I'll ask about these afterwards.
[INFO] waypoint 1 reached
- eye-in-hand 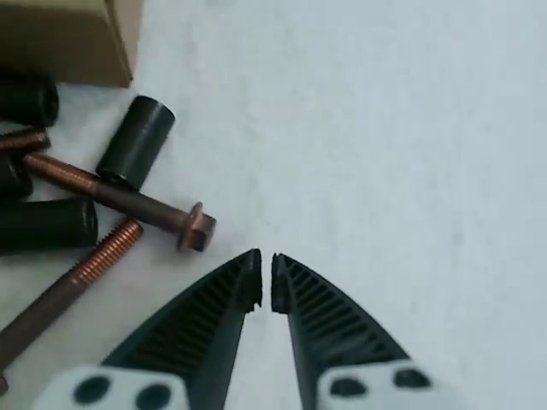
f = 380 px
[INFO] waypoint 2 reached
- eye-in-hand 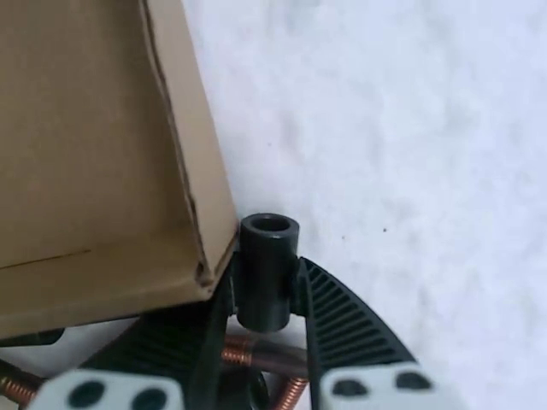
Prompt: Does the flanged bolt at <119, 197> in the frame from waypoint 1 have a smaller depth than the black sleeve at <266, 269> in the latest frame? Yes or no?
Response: no

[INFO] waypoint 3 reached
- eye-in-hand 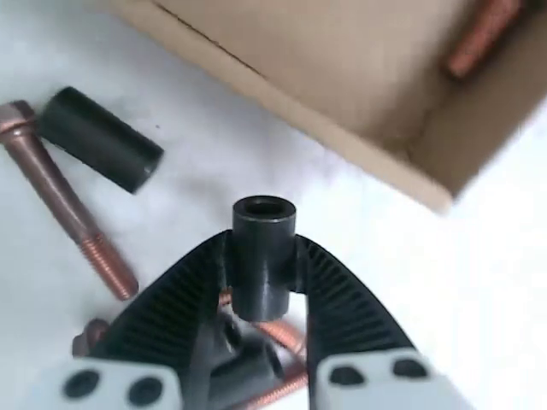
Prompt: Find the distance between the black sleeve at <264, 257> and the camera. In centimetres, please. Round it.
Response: 11 cm

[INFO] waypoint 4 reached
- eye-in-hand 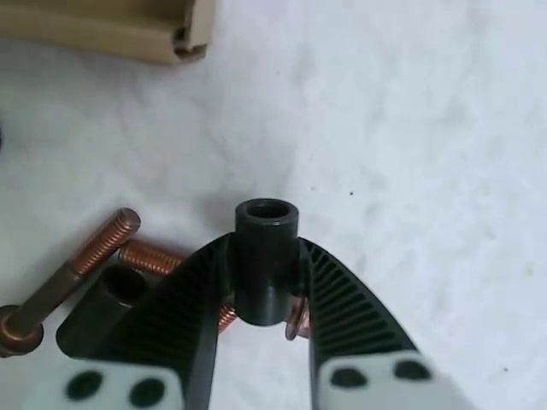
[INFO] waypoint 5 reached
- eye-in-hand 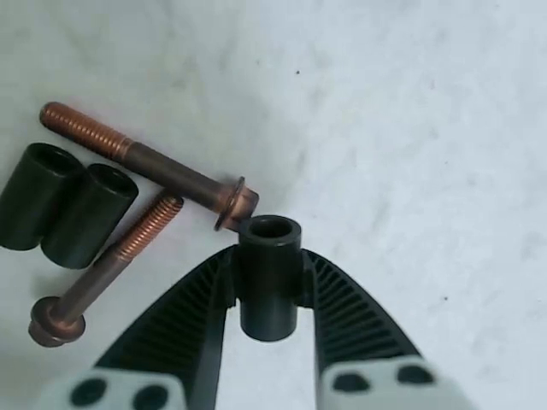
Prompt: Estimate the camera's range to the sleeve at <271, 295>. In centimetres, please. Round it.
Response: 12 cm

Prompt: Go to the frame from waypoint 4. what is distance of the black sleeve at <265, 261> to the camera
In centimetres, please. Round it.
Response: 11 cm

